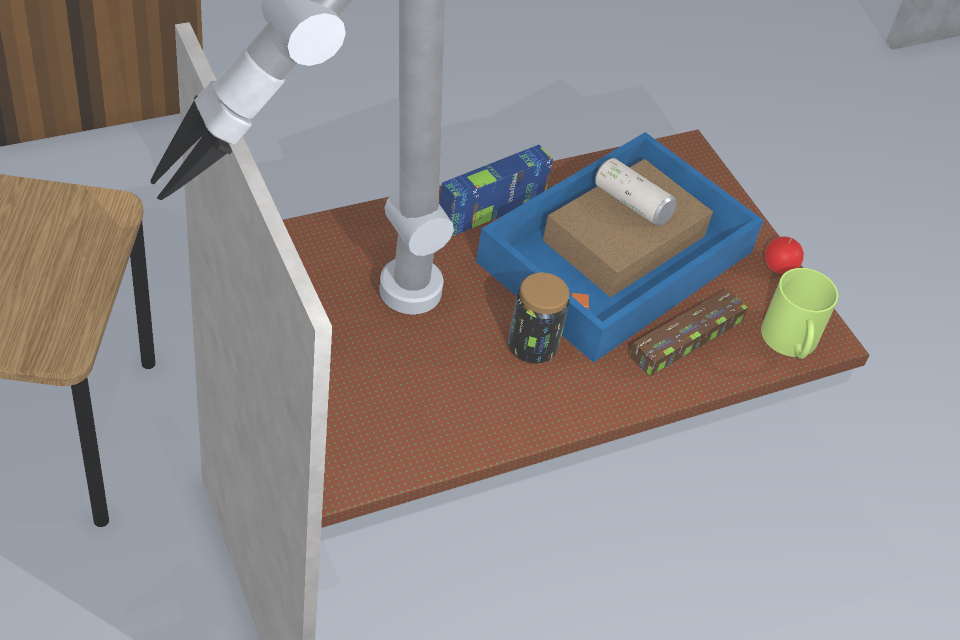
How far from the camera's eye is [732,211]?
7.433 ft

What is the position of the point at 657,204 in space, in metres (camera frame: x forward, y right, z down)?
(2.185, 0.277, -0.180)

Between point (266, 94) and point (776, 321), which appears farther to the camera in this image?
point (776, 321)

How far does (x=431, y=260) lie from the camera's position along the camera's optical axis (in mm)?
2078

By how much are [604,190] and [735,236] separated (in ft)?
0.730

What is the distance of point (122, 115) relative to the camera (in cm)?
327.7

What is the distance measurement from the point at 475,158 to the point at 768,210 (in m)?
0.715

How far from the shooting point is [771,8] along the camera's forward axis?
3.913 metres

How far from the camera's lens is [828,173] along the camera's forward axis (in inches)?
136.89

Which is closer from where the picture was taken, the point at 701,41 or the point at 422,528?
the point at 422,528

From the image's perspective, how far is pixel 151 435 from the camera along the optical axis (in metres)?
2.730

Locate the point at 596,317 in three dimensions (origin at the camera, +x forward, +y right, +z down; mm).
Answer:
(2059, 171, -4)

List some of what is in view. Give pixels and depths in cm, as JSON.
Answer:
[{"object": "can", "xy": [635, 191], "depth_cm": 220.8}]

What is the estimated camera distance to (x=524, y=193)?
7.470 ft

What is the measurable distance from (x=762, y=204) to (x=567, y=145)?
1.619 feet

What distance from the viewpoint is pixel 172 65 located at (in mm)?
3230

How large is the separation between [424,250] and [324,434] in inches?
16.18
